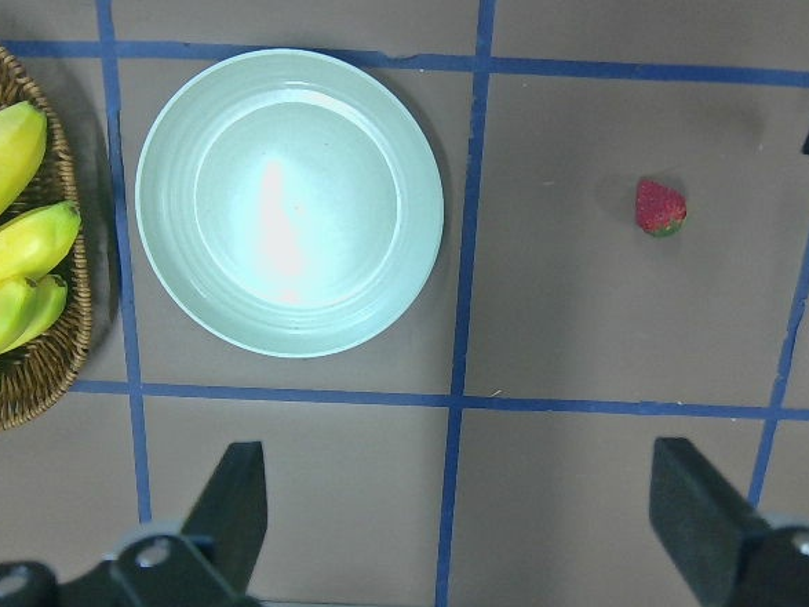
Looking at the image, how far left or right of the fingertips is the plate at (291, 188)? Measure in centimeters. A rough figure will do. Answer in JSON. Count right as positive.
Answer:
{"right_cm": -10}
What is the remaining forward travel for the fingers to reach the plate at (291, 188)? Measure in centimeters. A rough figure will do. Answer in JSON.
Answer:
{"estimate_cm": 28}
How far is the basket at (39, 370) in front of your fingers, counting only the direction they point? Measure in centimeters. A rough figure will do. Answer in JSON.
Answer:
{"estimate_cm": 27}
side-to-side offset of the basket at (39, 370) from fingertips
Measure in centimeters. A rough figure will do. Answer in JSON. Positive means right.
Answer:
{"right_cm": -28}
